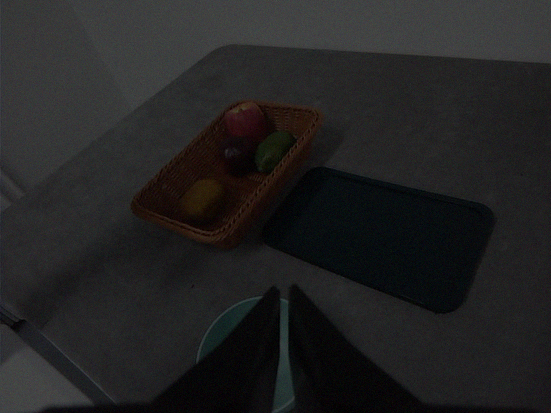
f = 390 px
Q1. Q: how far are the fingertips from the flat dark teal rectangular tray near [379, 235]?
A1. About 397 millimeters from the flat dark teal rectangular tray near [379, 235].

